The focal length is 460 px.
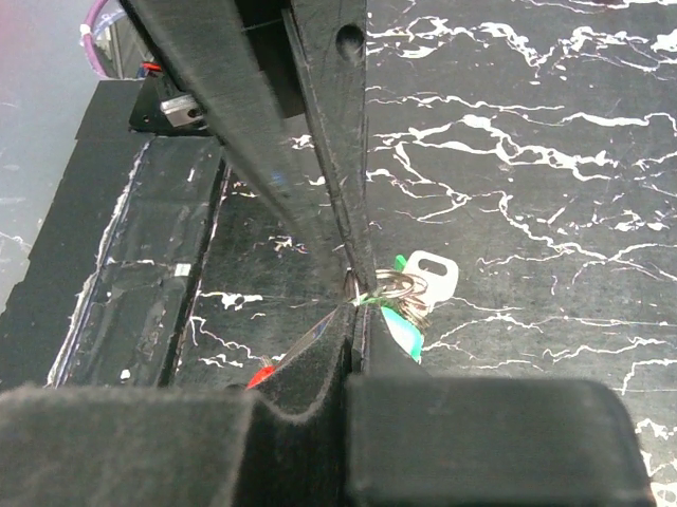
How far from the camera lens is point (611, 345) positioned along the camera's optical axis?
260mm

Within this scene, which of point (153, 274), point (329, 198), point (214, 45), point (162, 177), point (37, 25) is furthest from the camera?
point (37, 25)

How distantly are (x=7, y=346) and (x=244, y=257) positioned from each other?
159 millimetres

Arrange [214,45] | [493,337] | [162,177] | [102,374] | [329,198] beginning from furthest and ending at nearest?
1. [162,177]
2. [102,374]
3. [493,337]
4. [329,198]
5. [214,45]

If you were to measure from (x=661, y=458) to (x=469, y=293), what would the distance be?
265 millimetres

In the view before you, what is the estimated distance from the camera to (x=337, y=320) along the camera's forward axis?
4.90 inches

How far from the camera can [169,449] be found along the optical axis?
0.032 meters

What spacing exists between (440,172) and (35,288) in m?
0.291

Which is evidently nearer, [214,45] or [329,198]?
[214,45]

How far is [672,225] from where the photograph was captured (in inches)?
11.34

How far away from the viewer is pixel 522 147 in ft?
1.083

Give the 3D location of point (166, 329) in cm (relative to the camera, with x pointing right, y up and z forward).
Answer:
(-11.0, -4.9, 30.6)

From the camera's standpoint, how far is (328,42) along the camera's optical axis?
0.118m

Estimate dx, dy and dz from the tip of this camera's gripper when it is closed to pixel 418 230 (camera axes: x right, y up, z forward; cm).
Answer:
(4.9, 3.5, 16.2)

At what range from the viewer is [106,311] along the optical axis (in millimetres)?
317

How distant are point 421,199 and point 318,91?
0.208 meters

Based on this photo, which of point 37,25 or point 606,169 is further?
point 37,25

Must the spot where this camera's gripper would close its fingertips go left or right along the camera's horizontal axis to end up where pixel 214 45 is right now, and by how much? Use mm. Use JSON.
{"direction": "left", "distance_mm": 37}

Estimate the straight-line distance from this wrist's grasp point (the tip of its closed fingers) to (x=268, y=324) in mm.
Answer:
157

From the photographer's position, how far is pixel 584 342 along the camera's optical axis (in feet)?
0.864

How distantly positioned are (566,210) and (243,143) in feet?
0.826

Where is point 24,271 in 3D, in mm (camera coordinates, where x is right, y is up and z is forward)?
(-215, -13, 335)

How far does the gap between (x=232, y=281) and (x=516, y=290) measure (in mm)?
186

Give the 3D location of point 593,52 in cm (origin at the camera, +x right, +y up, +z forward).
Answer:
(21.3, 16.8, 36.3)

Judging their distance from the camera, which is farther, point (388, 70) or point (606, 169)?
point (388, 70)

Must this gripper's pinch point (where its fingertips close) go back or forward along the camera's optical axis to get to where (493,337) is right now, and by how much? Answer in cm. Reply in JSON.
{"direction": "forward", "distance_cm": 12.3}

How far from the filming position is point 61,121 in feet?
1.302
